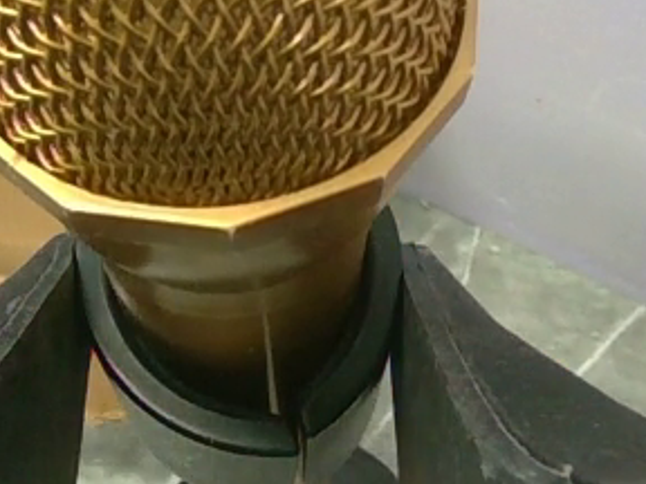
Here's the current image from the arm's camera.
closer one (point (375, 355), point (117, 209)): Point (117, 209)
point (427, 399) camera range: 10 centimetres
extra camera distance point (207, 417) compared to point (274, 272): 3 centimetres
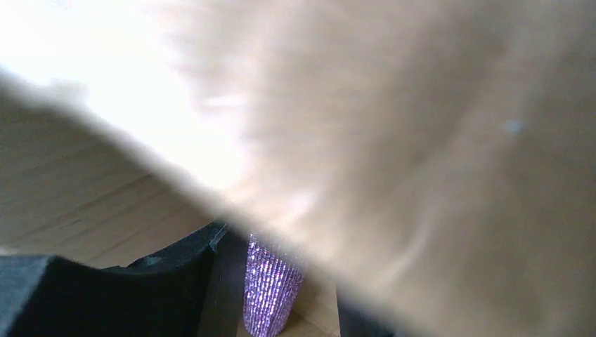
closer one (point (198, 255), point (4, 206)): Point (198, 255)
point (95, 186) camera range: 36 centimetres
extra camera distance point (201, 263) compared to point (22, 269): 4 centimetres
